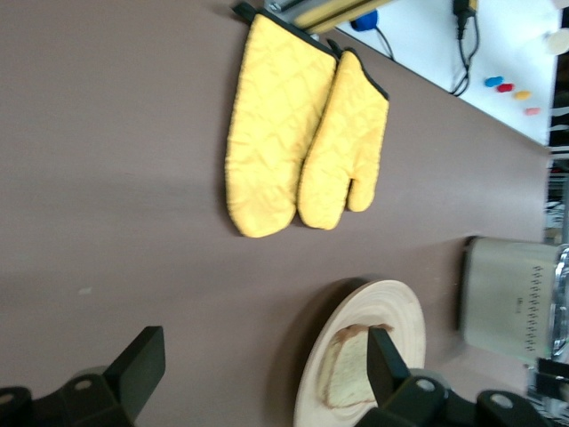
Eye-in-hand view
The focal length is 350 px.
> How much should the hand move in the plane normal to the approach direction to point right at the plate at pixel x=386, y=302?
Right: 16.0 centimetres, down: 9.8 centimetres
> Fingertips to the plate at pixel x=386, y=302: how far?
Approx. 40.0 centimetres
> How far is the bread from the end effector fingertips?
Approx. 35.2 centimetres
